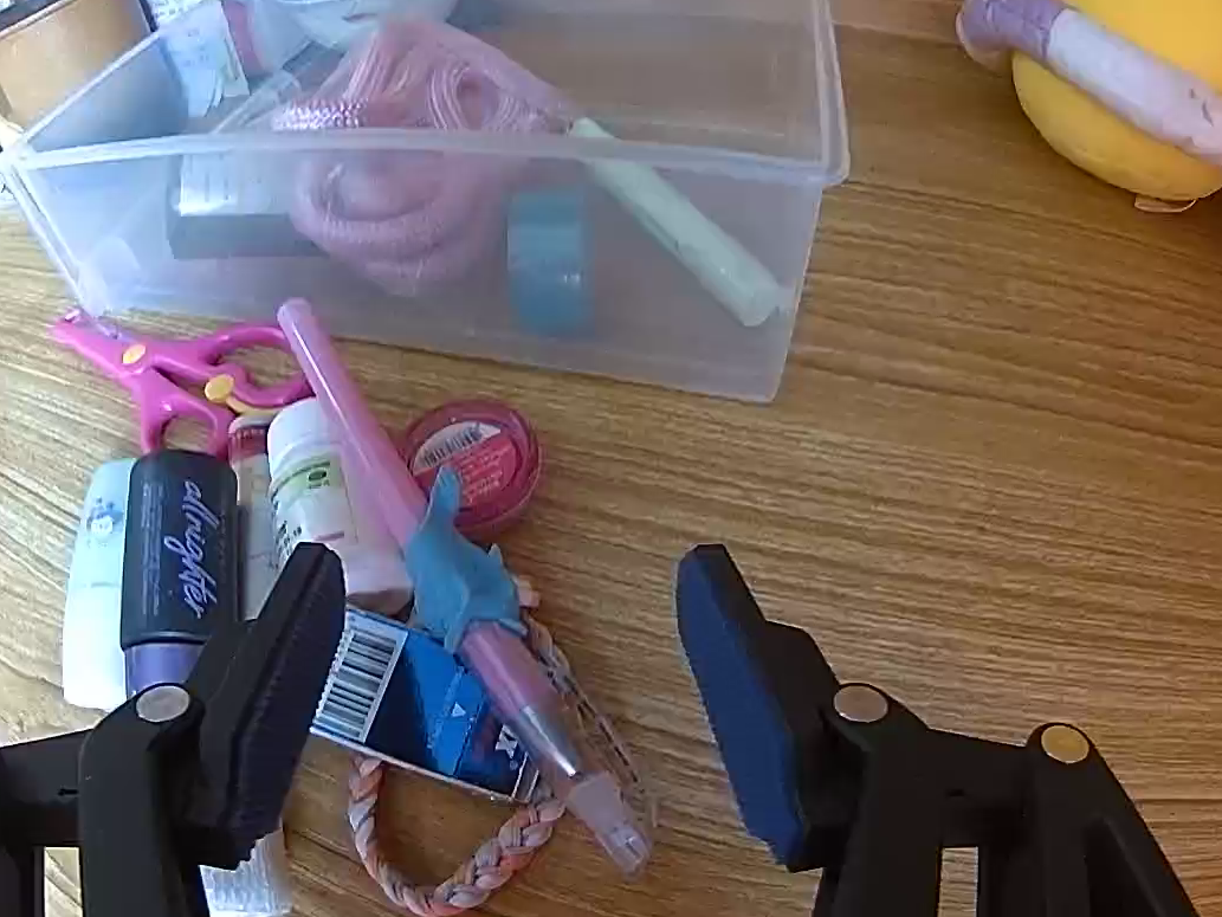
- If the black-capped tube and the blue tape roll traded places, would the black-capped tube end up to the left or right of the blue tape roll?
- Right.
- Which side of the blue tape roll is the black-capped tube on, left or right?
- Left.
